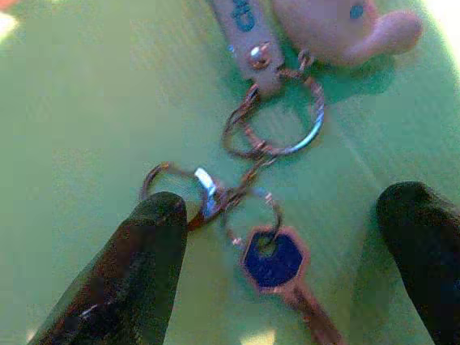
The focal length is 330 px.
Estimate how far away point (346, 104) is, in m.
0.10
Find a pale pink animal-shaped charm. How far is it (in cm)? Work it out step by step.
Position in the image: (338, 27)
Opposite edges: (284, 29), (421, 29)
Size in pixels = 421 - 284 = 137 px
Actual size ≈ 3.8 cm
Distance = focal length * actual size / size in pixels = 330 * 3.8 / 137 = 9.2 cm
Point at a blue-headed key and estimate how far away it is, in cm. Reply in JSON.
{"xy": [276, 272], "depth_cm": 9.7}
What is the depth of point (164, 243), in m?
0.08
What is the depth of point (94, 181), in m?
0.10
